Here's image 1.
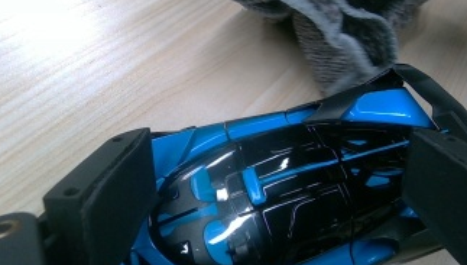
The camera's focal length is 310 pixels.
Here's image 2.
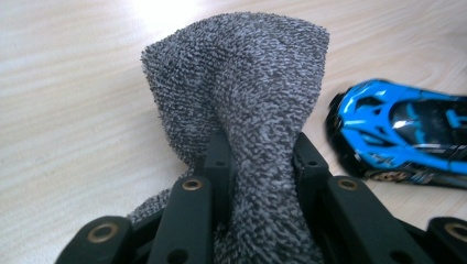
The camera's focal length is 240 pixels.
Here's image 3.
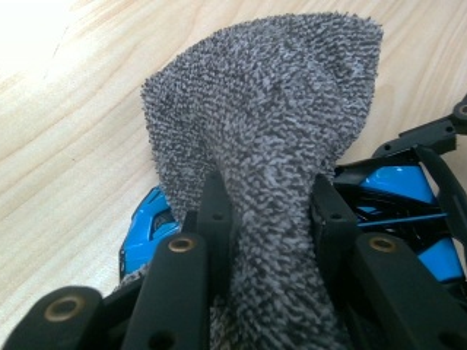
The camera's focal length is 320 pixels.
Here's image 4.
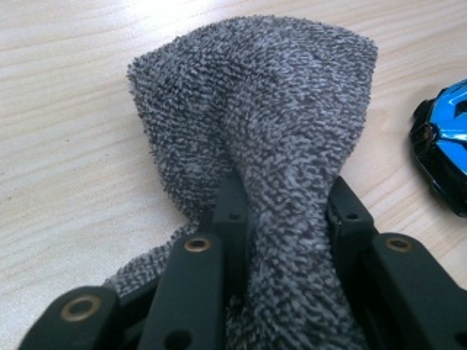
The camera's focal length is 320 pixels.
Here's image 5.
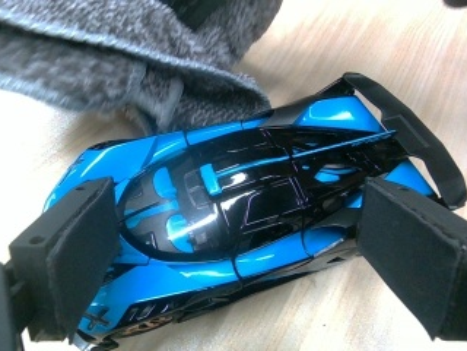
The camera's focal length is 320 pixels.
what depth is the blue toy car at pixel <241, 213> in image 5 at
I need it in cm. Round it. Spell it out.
ten centimetres
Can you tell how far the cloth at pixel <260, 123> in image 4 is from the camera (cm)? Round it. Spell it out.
eight centimetres
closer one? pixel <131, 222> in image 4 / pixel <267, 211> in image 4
pixel <267, 211> in image 4
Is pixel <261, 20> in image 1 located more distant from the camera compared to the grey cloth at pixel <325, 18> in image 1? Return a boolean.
true
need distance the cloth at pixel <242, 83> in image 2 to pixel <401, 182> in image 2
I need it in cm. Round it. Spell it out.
fourteen centimetres
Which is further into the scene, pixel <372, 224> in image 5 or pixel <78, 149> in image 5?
pixel <78, 149> in image 5
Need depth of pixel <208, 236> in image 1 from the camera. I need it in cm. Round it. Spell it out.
eight centimetres
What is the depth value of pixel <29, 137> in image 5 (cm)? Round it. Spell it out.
fourteen centimetres
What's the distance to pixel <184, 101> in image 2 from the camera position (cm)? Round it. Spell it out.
ten centimetres
